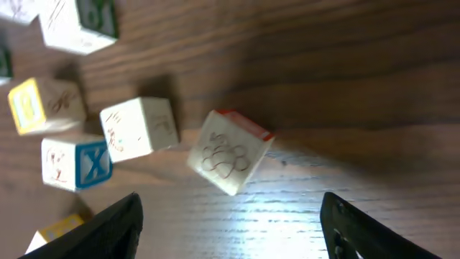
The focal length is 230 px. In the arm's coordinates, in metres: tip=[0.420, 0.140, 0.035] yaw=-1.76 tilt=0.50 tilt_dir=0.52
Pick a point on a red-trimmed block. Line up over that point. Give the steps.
Red-trimmed block: at (230, 150)
Where the gripper would land: (253, 184)
Offset right in the image ≈ -0.005 m
Offset up in the image ≈ 0.024 m
Image right, in the arm's axes = (cos(yaw), sin(yaw)) = (cos(-1.76), sin(-1.76)) = (-0.188, -0.982)
Image up, in the arm's axes = (-sin(yaw), cos(yaw)) = (0.982, -0.188)
Move = offset right × image right + offset up × image up = -0.005 × (-0.188, -0.982) + 0.024 × (0.982, -0.188) = (0.025, 0.000) m
New position = tip + move = (0.420, 0.140) + (0.025, 0.000) = (0.445, 0.140) m
Distance to move = √(0.025² + 0.000²) = 0.025 m
Lined up already (within 0.02 m)? 0.025 ≥ 0.02, so no
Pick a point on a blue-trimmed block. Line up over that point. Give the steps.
Blue-trimmed block: at (75, 162)
Where the gripper would land: (253, 184)
Offset right in the image ≈ -0.105 m
Offset up in the image ≈ 0.010 m
Image right, in the arm's axes = (cos(yaw), sin(yaw)) = (cos(-1.76), sin(-1.76)) = (-0.188, -0.982)
Image up, in the arm's axes = (-sin(yaw), cos(yaw)) = (0.982, -0.188)
Move = offset right × image right + offset up × image up = -0.105 × (-0.188, -0.982) + 0.010 × (0.982, -0.188) = (0.030, 0.101) m
New position = tip + move = (0.420, 0.140) + (0.030, 0.101) = (0.450, 0.241) m
Distance to move = √(0.030² + 0.101²) = 0.105 m
Lined up already (within 0.02 m)? 0.105 ≥ 0.02, so no
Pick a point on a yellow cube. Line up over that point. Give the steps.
Yellow cube: at (42, 106)
Where the gripper would land: (253, 184)
Offset right in the image ≈ -0.132 m
Offset up in the image ≈ 0.045 m
Image right, in the arm's axes = (cos(yaw), sin(yaw)) = (cos(-1.76), sin(-1.76)) = (-0.188, -0.982)
Image up, in the arm's axes = (-sin(yaw), cos(yaw)) = (0.982, -0.188)
Move = offset right × image right + offset up × image up = -0.132 × (-0.188, -0.982) + 0.045 × (0.982, -0.188) = (0.069, 0.121) m
New position = tip + move = (0.420, 0.140) + (0.069, 0.121) = (0.489, 0.261) m
Distance to move = √(0.069² + 0.121²) = 0.139 m
Lined up already (within 0.02 m)? 0.139 ≥ 0.02, so no
